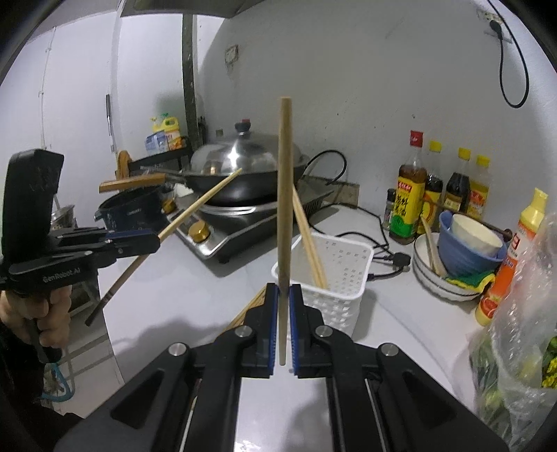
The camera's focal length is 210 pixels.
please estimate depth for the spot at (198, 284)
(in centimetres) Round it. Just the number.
38
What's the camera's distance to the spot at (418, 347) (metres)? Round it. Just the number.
0.23
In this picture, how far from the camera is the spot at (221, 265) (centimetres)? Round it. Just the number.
43
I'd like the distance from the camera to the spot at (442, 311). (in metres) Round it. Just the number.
0.27
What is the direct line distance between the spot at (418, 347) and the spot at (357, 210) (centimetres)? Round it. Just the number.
47
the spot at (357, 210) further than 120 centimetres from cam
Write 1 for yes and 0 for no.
0
